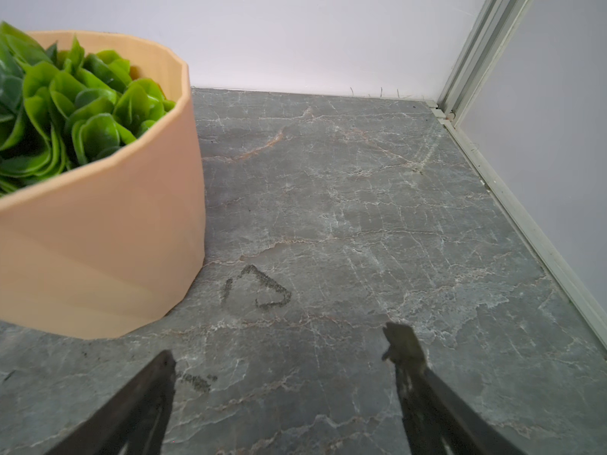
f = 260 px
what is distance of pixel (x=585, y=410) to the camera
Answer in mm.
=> 164 millimetres
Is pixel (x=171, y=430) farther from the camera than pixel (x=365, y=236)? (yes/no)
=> no
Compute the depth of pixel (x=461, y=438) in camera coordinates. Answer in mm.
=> 63 millimetres
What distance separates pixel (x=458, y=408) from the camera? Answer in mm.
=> 71 millimetres
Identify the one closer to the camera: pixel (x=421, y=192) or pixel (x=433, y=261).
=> pixel (x=433, y=261)
